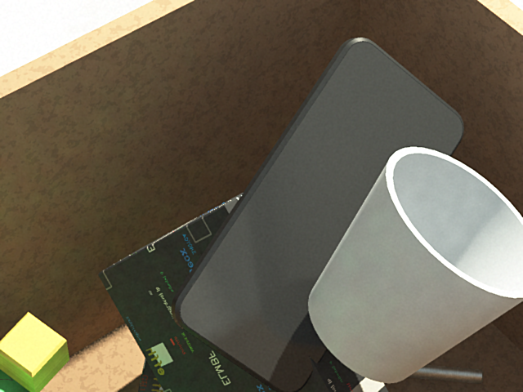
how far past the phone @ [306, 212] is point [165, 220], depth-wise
Depth difference is 14.3 centimetres.
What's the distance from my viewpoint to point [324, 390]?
It's 59.8 centimetres away.
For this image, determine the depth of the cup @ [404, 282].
The cup @ [404, 282] sits about 52.0 centimetres away.
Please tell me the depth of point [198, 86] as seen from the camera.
About 67.5 centimetres.
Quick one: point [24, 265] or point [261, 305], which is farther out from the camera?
I think point [24, 265].
